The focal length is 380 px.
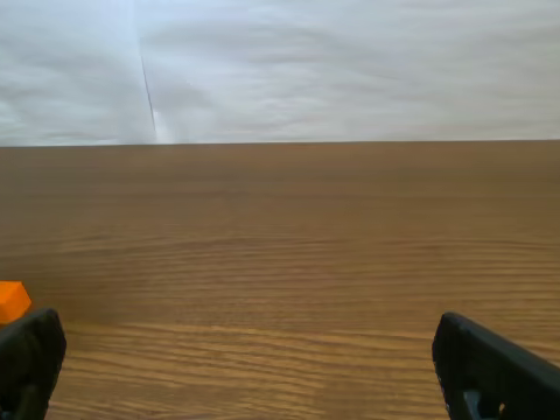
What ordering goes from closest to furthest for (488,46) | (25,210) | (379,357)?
(379,357) → (25,210) → (488,46)

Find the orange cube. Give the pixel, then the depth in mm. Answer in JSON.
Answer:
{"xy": [4, 300], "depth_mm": 301}

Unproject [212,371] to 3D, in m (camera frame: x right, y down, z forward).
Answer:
(-0.050, 0.120, 0.278)

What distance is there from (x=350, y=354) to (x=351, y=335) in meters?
0.018

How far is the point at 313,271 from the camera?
0.373m

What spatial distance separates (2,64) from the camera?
0.573 meters

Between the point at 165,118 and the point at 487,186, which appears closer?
the point at 487,186

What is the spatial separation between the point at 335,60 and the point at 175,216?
0.324m

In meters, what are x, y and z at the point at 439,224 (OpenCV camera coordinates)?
(0.175, 0.016, 0.438)

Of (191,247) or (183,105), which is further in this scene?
(183,105)

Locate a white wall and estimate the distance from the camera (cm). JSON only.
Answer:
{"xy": [343, 58], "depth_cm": 56.3}

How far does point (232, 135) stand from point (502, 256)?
16.35 inches

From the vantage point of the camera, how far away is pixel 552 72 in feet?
1.881

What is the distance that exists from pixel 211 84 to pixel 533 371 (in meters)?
0.578

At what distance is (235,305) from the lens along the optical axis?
1.099 ft

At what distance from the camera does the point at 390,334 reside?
311mm

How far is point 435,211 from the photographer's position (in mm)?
459

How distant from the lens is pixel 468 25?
0.539 meters

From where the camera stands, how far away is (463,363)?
0.291 ft
